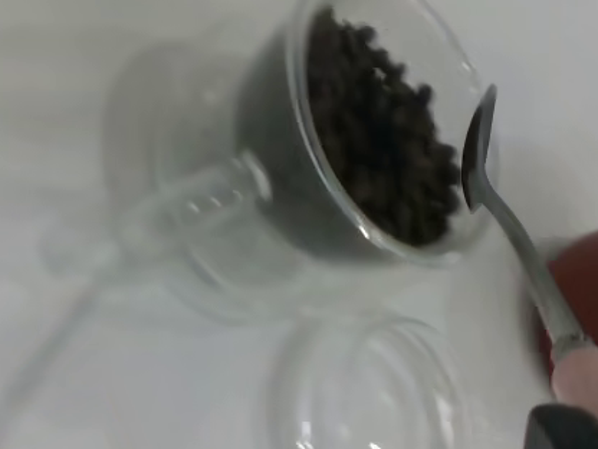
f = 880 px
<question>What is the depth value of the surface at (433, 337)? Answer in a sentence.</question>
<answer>I'd say 364 mm.</answer>
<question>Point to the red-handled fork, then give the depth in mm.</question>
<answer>I can't find the red-handled fork in this picture.</answer>
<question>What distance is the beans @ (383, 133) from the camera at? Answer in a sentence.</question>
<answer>It's about 270 mm away.</answer>
